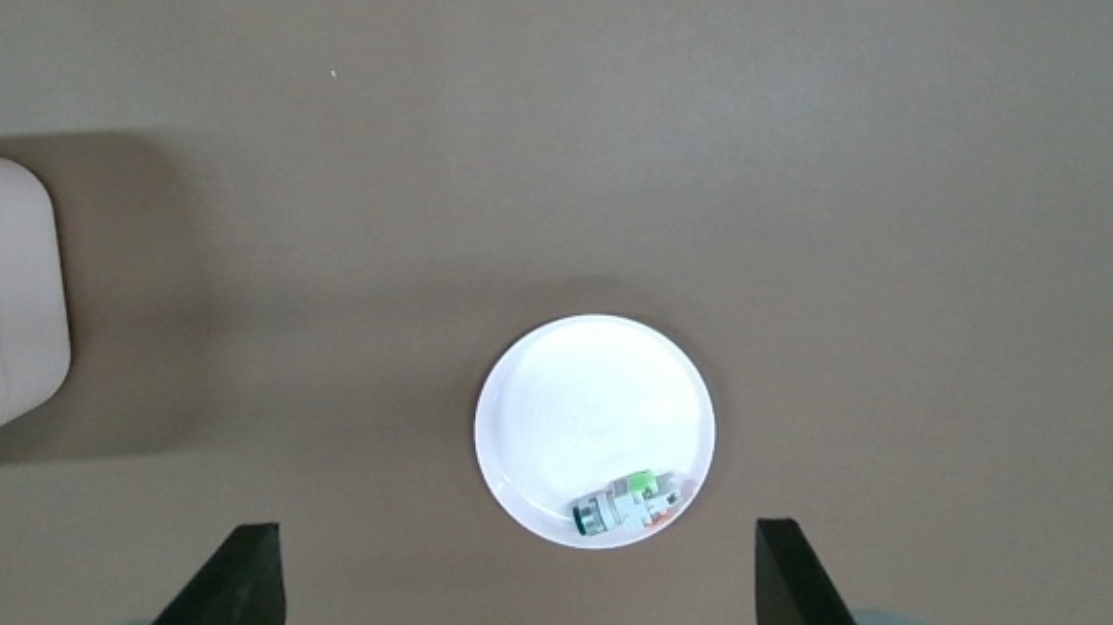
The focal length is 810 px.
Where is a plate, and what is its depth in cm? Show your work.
Location: (592, 401)
Endpoints: (476, 431), (713, 431)
Span in pixels = 713 - 476 = 237 px
True span: about 18.3 cm
Distance from the camera = focal length * true span / span in pixels = 810 * 18.3 / 237 = 62.5 cm
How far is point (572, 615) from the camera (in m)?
0.65
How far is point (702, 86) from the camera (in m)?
0.61
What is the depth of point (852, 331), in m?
0.62
